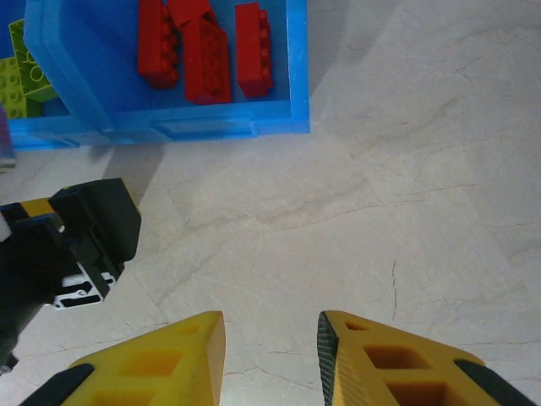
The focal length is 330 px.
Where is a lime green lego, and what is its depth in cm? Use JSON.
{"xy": [38, 89], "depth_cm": 27.5}
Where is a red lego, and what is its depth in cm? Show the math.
Position in the image: (254, 63)
Edges: (236, 50), (269, 49)
Span in the image = √((269 - 236)² + (50 - 49)²) = 33 px
Physical span ≈ 2.6 cm
Distance = focal length · physical span / span in the image = 330 · 2.6 / 33 = 26.0 cm
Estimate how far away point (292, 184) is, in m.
0.273
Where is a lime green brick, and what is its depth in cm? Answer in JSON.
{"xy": [18, 106], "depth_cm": 29.1}
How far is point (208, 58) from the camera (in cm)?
26.9
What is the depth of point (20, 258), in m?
0.177
